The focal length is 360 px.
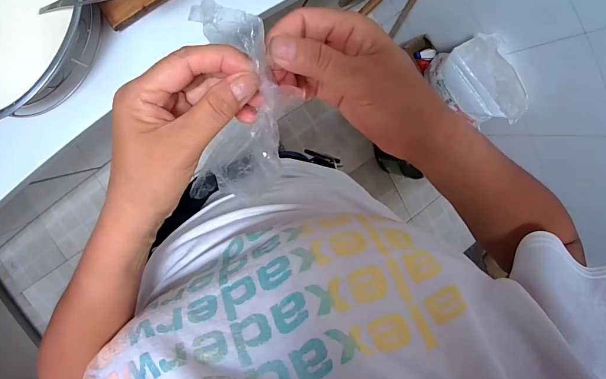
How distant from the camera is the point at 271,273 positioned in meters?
0.203

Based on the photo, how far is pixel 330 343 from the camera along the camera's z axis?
0.160 m

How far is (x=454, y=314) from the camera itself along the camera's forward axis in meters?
0.164

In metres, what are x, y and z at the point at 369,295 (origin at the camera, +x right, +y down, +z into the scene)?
(0.036, 0.055, 0.182)

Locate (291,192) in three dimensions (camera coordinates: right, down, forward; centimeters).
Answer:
(-1.0, 0.3, 31.3)

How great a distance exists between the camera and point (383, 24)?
1.328 metres

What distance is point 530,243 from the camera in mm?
212

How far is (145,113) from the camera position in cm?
16.4

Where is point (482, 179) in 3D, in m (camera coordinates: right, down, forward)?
(0.116, -0.005, 0.213)

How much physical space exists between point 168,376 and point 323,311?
0.294ft

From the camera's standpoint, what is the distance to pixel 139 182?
0.566ft

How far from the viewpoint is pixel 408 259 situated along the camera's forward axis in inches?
7.61

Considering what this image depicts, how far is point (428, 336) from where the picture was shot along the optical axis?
0.163 metres
